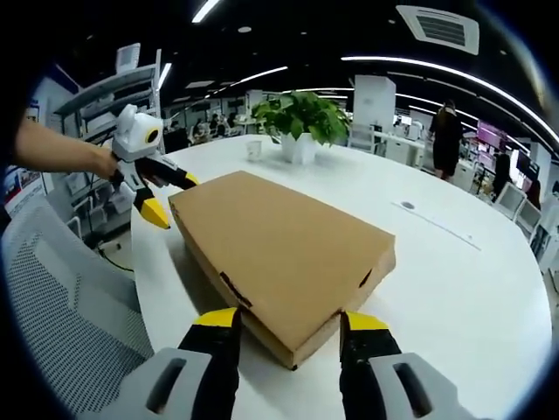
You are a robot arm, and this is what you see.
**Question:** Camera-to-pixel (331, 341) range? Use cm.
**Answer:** 16.7

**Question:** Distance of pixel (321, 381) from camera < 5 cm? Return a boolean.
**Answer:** false

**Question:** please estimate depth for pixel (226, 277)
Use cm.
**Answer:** 12.2

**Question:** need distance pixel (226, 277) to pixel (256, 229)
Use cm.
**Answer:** 5.7

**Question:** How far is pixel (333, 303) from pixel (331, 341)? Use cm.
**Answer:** 10.2

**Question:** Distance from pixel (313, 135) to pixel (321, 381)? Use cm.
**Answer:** 64.2

